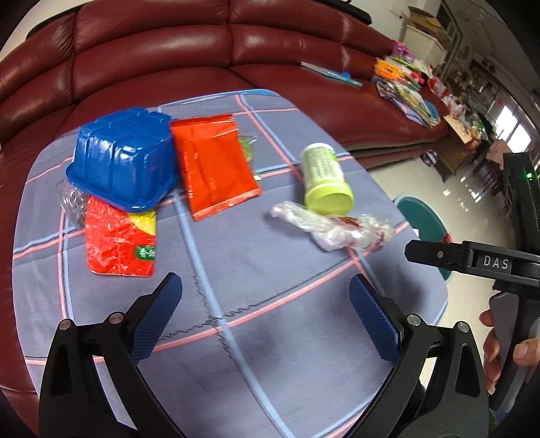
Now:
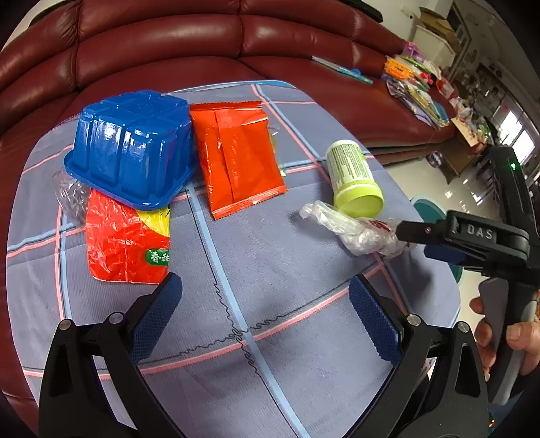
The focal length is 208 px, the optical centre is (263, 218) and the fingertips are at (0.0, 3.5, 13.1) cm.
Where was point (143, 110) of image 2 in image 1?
[131, 127]
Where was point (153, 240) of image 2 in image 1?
[141, 238]
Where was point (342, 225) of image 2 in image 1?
[310, 222]
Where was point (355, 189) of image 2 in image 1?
[322, 188]
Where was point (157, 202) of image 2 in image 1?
[144, 206]
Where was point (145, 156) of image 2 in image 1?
[132, 167]
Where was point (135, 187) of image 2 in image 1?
[126, 193]
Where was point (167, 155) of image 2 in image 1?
[151, 166]
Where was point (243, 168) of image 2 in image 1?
[218, 174]
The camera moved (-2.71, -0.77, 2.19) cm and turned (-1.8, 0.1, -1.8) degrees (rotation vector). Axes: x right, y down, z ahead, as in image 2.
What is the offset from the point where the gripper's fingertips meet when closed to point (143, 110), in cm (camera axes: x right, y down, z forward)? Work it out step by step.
Same point in image 1: (131, 127)
Lens distortion: too large to triangulate
Depth by eye ≈ 13.6 cm
Right of the camera ≈ -10.2 cm
Down from the camera ≈ -9.1 cm
Offset = (right, down, depth) - fingertips = (-10.2, -9.1, 13.6) - (0.0, 3.5, 13.1) = (-10.2, -12.6, 0.5) cm
Between the fingers? no
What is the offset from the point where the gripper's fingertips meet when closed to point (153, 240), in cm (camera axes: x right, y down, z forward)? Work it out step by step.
Same point in image 1: (141, 238)
Lens distortion: too large to triangulate
Depth by eye ≈ 14.9 cm
Right of the camera ≈ -8.9 cm
Down from the camera ≈ 1.8 cm
Offset = (right, down, depth) - fingertips = (-8.9, 1.8, 14.9) - (0.0, 3.5, 13.1) = (-8.9, -1.7, 1.8) cm
Between the fingers? no
